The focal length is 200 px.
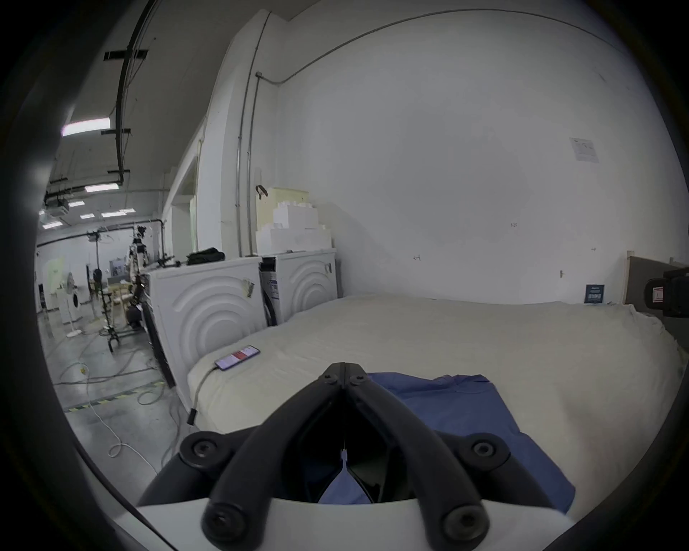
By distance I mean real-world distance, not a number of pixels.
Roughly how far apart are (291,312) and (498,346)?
3.470ft

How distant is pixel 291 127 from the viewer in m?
1.774

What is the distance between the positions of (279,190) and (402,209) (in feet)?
2.906

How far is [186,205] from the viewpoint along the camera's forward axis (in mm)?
3384

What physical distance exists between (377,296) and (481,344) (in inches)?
31.60

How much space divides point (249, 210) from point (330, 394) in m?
2.083

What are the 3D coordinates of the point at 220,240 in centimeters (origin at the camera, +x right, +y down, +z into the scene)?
(-112.6, -31.8, 160.1)

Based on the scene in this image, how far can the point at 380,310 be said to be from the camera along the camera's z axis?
1.039 metres

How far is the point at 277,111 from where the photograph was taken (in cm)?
186.0

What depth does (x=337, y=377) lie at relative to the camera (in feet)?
0.298

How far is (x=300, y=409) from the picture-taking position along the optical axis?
66 millimetres

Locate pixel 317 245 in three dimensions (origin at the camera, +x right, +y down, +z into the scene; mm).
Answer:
(-197, -219, 1441)

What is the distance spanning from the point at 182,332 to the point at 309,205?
3.757 feet

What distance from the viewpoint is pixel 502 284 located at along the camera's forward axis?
0.998 meters

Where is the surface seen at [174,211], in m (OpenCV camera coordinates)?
(-3.641, -1.387, 3.193)

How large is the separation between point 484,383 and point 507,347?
23.0cm

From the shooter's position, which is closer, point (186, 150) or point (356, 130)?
point (356, 130)

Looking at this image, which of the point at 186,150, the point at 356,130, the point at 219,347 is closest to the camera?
the point at 219,347

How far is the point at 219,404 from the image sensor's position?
16.80 inches

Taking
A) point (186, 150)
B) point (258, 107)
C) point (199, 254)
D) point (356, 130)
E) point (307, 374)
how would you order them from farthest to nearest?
point (186, 150)
point (258, 107)
point (356, 130)
point (199, 254)
point (307, 374)

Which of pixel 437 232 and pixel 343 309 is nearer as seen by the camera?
pixel 343 309

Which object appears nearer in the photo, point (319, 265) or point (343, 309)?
point (343, 309)

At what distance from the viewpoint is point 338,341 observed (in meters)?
0.741
